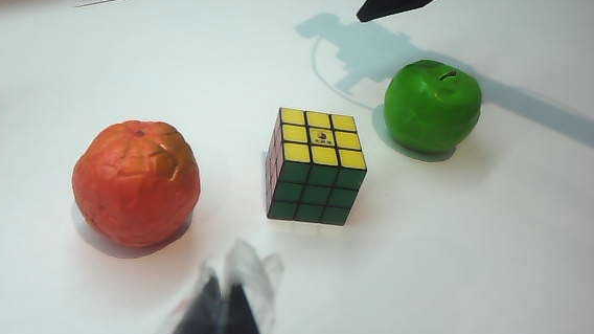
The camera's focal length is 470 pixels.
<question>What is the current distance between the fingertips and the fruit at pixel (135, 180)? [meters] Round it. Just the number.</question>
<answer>0.18</answer>
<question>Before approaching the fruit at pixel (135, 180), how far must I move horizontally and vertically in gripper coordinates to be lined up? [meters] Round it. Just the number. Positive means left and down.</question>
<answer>0.06, 0.08</answer>
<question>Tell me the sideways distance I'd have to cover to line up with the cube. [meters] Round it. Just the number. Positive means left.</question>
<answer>-0.04</answer>
